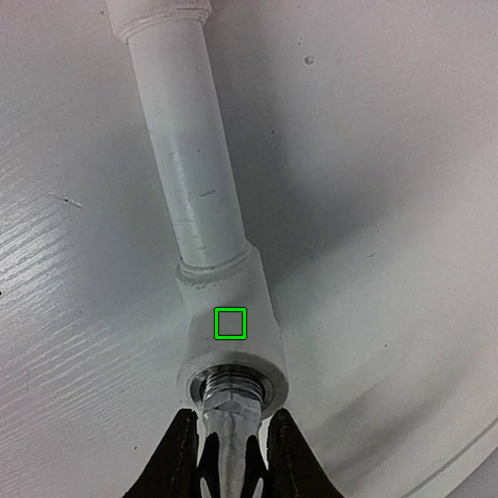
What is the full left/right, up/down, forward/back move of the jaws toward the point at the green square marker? Left: 0.3 cm; up: 1.0 cm; forward: 3.4 cm.
